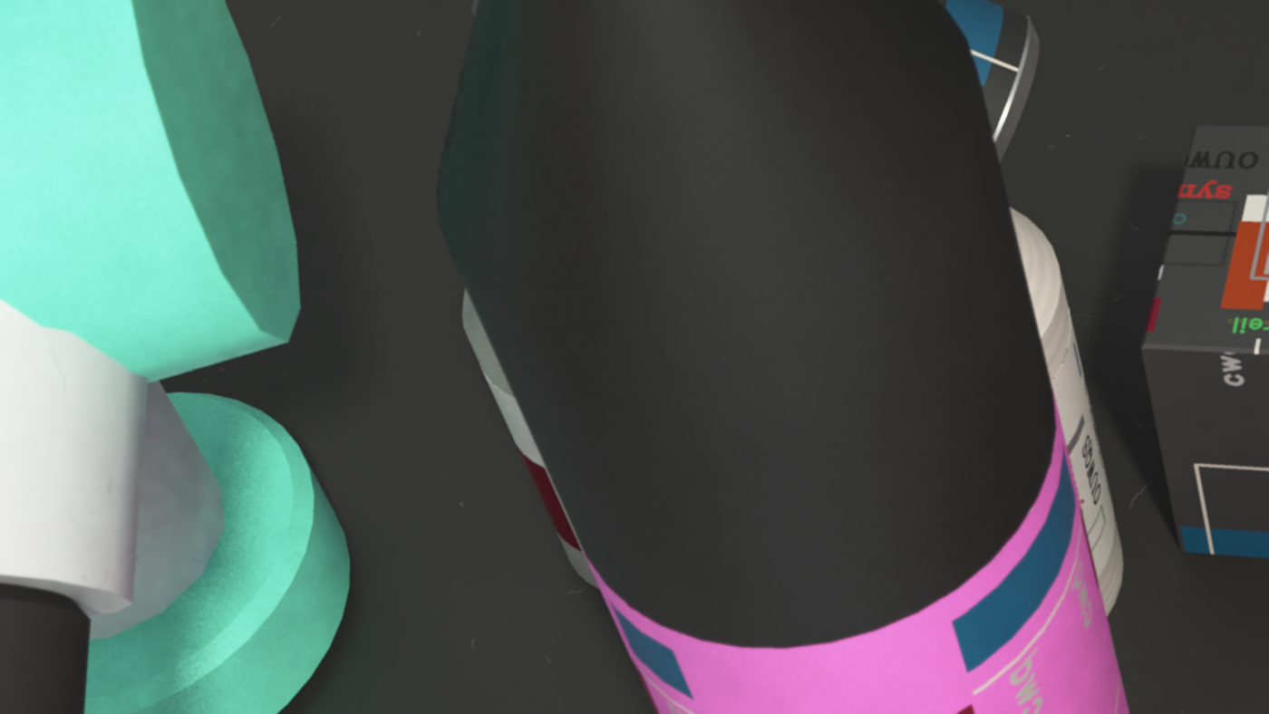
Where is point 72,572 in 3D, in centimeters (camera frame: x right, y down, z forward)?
(-8.9, 3.4, 43.3)

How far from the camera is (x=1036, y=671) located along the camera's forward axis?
0.483 meters

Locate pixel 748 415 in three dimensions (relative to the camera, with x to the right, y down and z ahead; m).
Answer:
(0.017, 0.009, 0.413)

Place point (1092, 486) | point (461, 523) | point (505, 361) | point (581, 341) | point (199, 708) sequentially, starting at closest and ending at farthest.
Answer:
point (581, 341) < point (505, 361) < point (1092, 486) < point (199, 708) < point (461, 523)

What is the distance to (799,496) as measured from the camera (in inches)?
16.84

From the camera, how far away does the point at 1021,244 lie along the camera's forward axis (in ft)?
1.877

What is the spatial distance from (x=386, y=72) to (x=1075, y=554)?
1.335 feet

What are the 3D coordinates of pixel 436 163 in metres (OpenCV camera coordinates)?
(-0.058, -0.057, 0.807)

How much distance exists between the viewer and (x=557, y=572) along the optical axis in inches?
27.10

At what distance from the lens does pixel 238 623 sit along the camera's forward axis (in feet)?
2.161

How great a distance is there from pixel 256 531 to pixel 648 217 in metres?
0.303

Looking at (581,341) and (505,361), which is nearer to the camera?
(581,341)

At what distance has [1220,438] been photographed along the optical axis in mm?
605

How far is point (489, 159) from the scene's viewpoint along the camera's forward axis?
41.0 cm

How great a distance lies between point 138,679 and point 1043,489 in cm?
27.2

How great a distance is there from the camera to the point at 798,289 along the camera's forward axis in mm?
399

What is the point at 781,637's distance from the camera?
0.454 meters

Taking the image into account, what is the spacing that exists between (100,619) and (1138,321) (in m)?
0.269

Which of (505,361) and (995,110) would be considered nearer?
(505,361)

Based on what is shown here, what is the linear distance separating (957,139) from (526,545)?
30.7 centimetres

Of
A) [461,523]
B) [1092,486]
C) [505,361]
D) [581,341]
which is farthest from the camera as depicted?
[461,523]

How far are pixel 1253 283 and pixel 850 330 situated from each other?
0.697 ft

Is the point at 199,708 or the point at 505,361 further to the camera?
the point at 199,708
